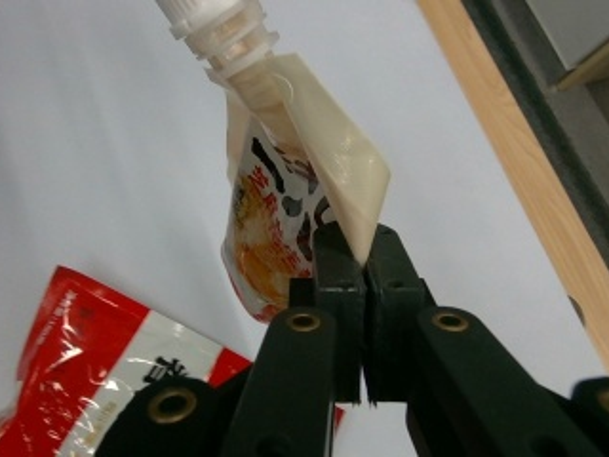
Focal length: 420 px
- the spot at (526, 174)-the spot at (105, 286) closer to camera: the spot at (105, 286)
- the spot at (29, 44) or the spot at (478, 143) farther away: the spot at (478, 143)
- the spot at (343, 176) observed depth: 8.9 centimeters
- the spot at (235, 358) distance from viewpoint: 30.4 centimeters
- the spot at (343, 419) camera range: 30.9 centimeters
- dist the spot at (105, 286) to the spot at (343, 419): 19.7 centimeters
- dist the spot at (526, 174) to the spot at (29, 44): 49.4 centimeters
